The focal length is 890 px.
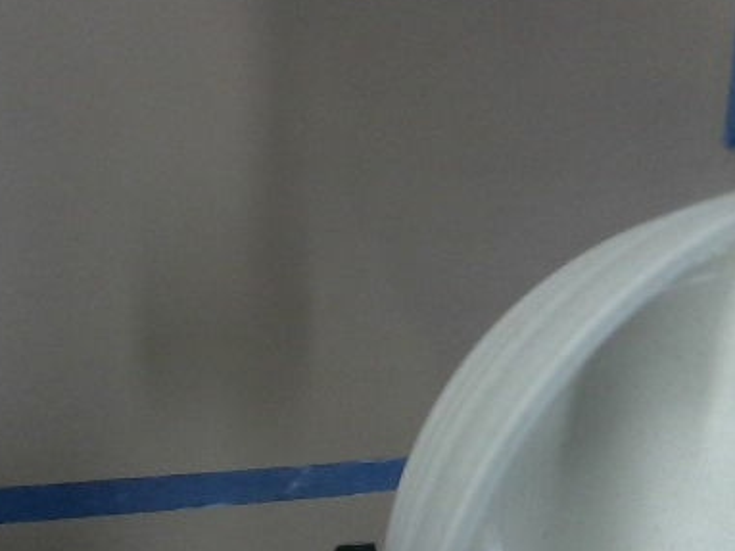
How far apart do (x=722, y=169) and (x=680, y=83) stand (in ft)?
0.104

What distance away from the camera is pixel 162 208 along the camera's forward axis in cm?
23.1

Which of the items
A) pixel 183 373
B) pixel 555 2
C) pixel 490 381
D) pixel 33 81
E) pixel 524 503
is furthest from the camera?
pixel 555 2

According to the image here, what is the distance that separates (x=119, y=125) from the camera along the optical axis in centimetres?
22.5

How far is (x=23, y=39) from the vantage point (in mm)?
215

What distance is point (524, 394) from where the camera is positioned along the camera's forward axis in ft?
0.402

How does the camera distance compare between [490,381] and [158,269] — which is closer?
[490,381]

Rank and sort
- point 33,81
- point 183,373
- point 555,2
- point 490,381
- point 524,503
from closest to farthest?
point 490,381 < point 524,503 < point 33,81 < point 183,373 < point 555,2

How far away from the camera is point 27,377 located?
22.5cm

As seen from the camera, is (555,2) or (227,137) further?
(555,2)

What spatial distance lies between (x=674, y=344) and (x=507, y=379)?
81 millimetres

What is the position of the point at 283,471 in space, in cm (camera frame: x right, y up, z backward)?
(-2.4, -5.6, -25.1)

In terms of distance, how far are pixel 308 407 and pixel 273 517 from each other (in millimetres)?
33

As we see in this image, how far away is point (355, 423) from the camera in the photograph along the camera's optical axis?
0.257 meters

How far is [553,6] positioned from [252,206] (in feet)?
0.347

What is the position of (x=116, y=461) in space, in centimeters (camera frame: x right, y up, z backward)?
(-6.7, -5.0, -23.5)

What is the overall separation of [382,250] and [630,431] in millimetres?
86

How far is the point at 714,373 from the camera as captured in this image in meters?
0.202

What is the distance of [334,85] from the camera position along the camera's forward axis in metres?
0.243

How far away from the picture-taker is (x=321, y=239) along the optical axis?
24.7 cm

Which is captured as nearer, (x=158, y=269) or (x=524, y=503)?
(x=524, y=503)

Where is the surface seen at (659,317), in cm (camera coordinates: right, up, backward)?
(6.2, -0.9, -19.5)

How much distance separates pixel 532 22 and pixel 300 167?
81 mm
